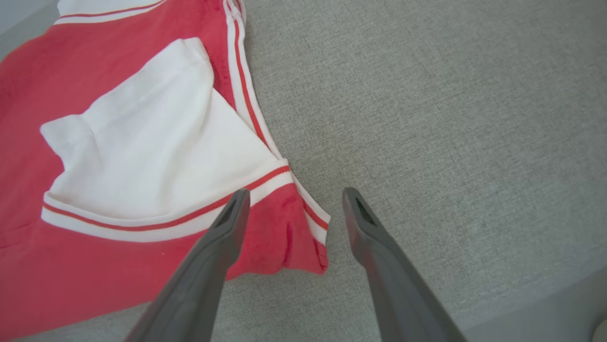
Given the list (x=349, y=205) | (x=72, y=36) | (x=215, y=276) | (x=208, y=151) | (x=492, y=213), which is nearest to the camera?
(x=215, y=276)

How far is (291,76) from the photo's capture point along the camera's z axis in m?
0.153

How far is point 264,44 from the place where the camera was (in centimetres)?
16.1

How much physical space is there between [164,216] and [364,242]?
0.127 metres

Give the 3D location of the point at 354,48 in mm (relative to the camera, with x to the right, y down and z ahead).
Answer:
(33, -91, 151)

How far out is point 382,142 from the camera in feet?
0.447

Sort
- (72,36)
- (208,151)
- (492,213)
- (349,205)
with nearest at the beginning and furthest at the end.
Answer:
(349,205), (492,213), (208,151), (72,36)

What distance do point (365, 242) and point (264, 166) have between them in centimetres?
8.3

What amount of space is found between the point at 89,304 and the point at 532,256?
0.269 m

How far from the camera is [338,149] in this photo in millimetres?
139

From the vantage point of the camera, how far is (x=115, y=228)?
0.145m

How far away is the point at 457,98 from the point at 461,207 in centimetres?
6.5

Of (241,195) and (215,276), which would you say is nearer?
(215,276)

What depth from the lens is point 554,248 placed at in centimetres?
11.7

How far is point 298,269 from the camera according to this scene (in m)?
0.133

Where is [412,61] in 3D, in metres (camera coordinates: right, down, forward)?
(0.068, -0.080, 0.144)

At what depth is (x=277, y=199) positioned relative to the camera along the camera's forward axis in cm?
13.9

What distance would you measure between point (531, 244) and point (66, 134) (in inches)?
11.95

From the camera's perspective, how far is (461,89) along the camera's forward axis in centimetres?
13.6

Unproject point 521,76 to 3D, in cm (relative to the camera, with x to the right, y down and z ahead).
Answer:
(13.2, -6.7, 13.3)

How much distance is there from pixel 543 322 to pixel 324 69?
191 millimetres

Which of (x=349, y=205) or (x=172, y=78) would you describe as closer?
(x=349, y=205)

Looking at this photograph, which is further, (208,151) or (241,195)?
(208,151)
